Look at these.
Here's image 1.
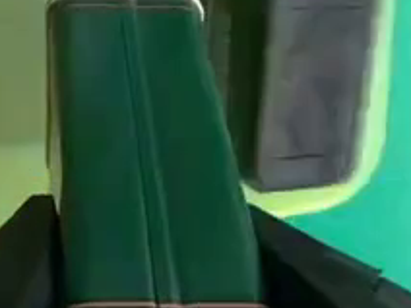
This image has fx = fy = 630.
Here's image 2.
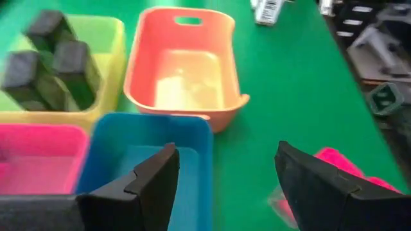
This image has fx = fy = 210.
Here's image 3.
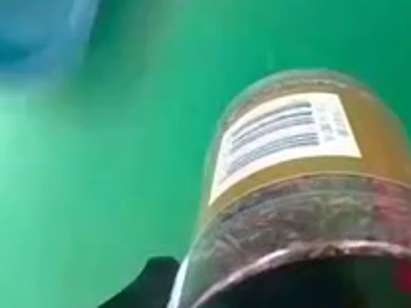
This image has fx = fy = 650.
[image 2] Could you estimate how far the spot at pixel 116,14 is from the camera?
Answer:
446 millimetres.
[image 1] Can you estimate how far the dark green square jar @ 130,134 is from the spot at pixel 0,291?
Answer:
33 millimetres.
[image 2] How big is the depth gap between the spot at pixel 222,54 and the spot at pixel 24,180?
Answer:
129 millimetres.
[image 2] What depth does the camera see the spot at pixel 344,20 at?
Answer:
653 millimetres.
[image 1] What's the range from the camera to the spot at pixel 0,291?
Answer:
69 millimetres.
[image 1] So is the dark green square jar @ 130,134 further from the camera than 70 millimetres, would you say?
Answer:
Yes.
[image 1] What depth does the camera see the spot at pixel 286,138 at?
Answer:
159 millimetres.
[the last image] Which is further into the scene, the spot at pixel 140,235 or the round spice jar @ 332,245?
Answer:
The spot at pixel 140,235.
